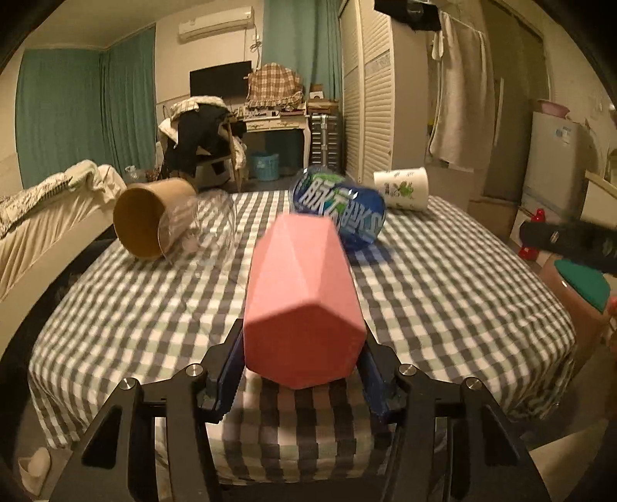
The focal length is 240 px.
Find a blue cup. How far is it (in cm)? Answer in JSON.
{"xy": [339, 211], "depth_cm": 21.1}
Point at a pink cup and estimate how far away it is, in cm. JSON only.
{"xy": [303, 286], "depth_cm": 9.1}
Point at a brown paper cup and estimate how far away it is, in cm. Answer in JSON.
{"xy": [149, 222], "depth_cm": 26.8}
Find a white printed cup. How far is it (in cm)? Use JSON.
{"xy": [403, 188], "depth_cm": 31.0}
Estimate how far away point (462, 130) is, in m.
0.918
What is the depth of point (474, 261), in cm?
22.1
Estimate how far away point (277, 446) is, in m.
0.091
